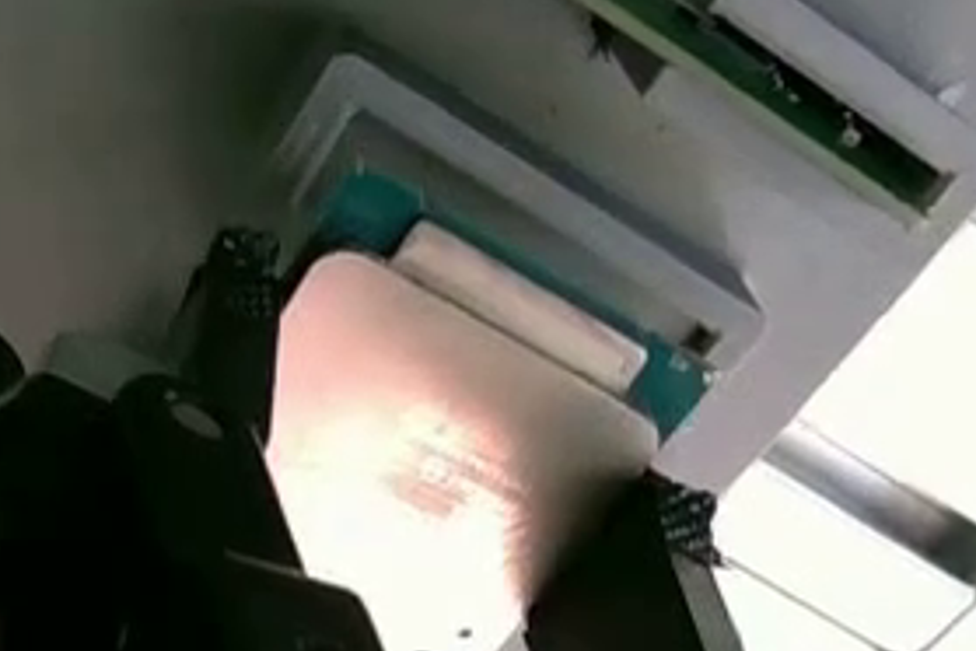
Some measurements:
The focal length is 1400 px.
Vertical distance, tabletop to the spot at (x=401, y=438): 1.4 in
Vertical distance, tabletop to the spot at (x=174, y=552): 3.3 in
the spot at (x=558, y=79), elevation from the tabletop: 0.0 in
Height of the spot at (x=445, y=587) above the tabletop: 1.4 in
